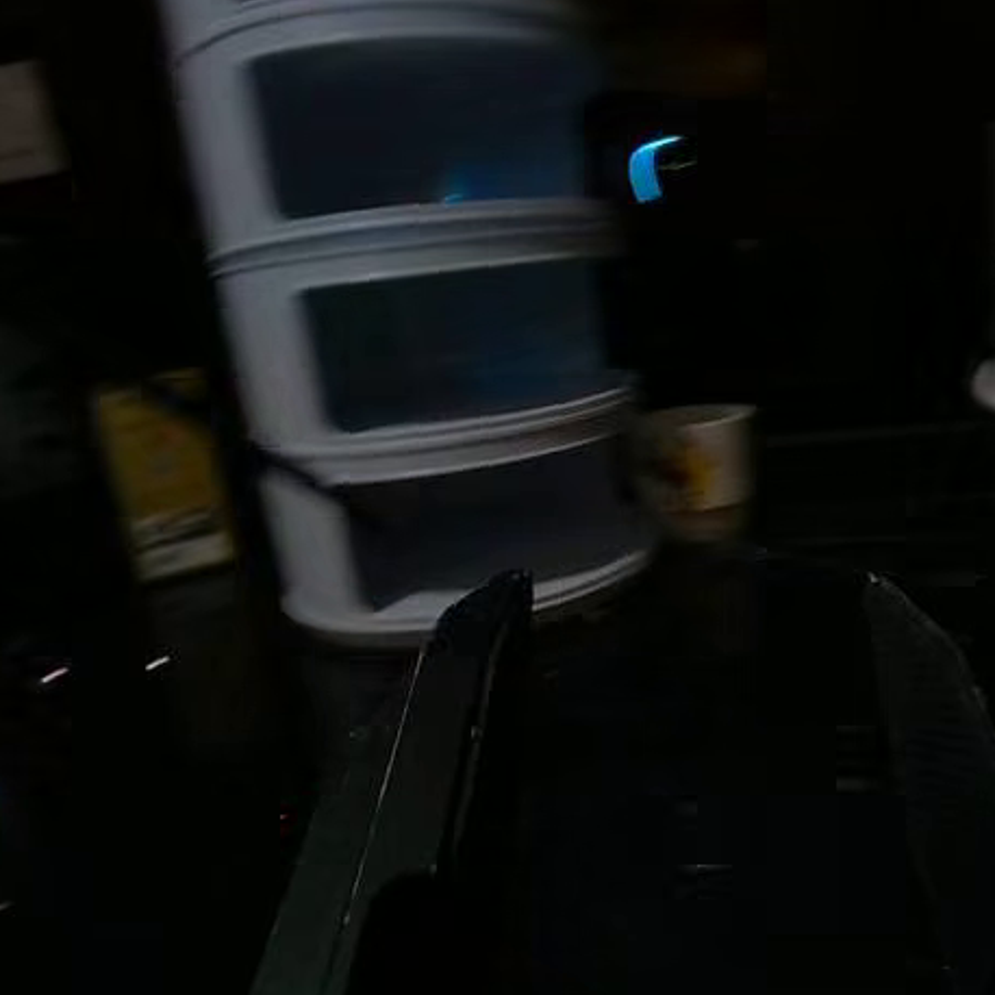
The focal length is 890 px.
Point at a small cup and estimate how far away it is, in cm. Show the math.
Pixel: (694, 448)
Edge pixels: (696, 407), (696, 542)
Size in pixels = 542 − 407 = 135 px
True size ≈ 9.4 cm
Distance from the camera = focal length × true size ÷ size in pixels = 890 × 9.4 ÷ 135 = 62.0 cm
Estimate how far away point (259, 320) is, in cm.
46.5
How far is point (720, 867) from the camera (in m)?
0.275
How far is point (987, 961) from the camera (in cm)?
7.1
